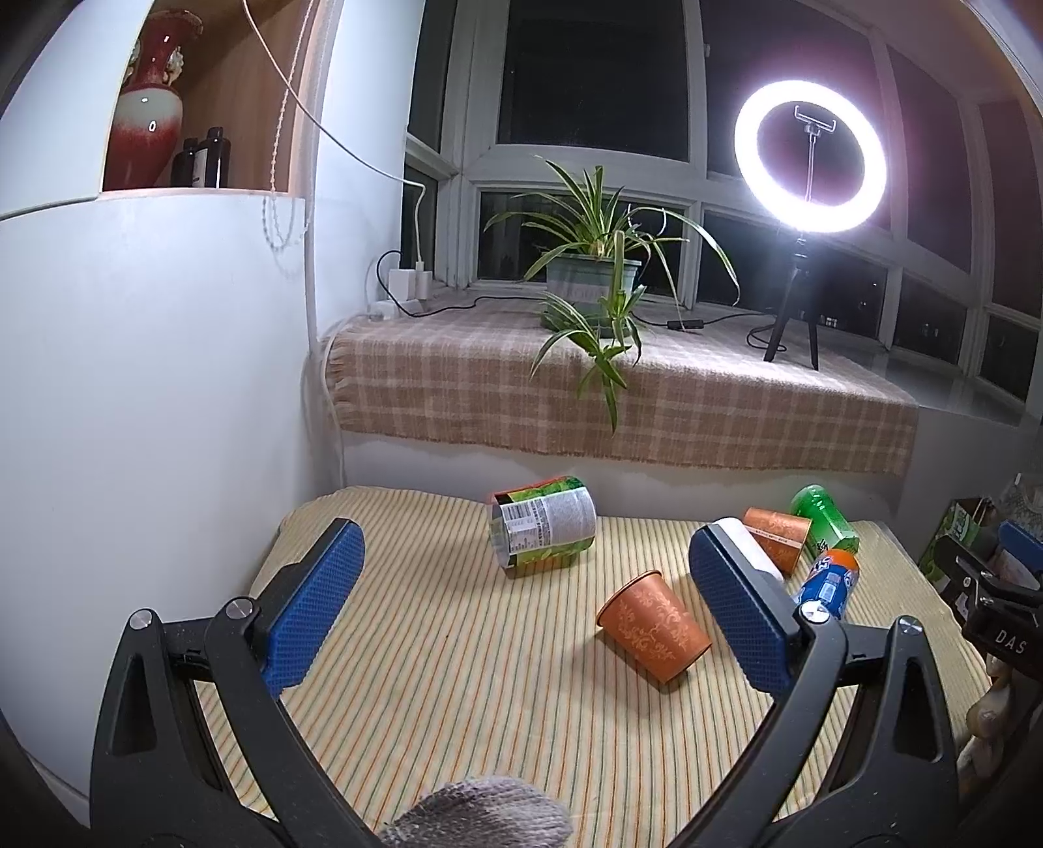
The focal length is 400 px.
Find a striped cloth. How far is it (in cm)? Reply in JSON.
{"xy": [454, 666], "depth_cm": 28.1}
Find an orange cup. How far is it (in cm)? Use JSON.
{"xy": [643, 616], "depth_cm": 27.9}
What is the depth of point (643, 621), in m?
0.277
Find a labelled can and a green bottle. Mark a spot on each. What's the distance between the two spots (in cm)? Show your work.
Labelled can: at (548, 519), depth ~ 37.8 cm
Green bottle: at (831, 531), depth ~ 37.0 cm
Gap in the image plane ~ 35.8 cm
Depth gap = 37.8 - 37.0 = 0.8 cm
Total distance = sqrt(gap in the image plane**2 + depth gap**2) = sqrt(35.8**2 + 0.8**2) = 35.8 cm
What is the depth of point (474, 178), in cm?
105.7
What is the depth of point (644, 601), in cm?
28.6
